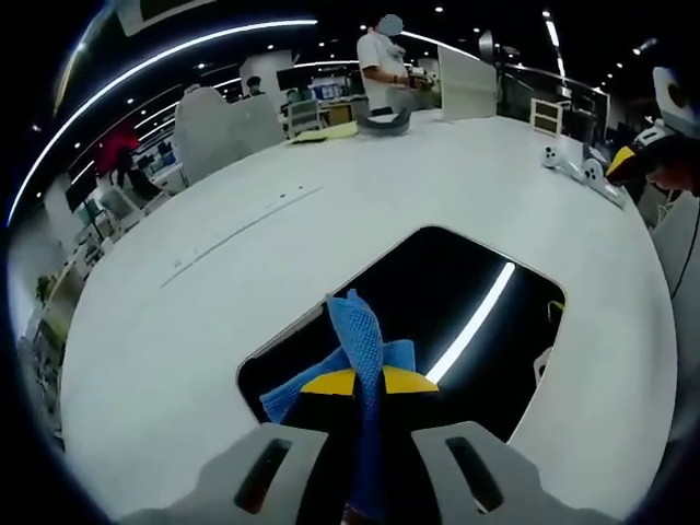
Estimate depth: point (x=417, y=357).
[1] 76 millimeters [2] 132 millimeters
2

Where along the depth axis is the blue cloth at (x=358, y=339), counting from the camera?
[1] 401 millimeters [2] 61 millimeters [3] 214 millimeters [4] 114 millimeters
4

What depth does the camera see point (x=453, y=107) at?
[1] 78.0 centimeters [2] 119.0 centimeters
1

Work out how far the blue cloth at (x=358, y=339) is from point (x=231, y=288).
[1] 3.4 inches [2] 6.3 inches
2

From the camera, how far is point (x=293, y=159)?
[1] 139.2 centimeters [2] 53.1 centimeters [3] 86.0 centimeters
2

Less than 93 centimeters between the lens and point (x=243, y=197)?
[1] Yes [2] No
1

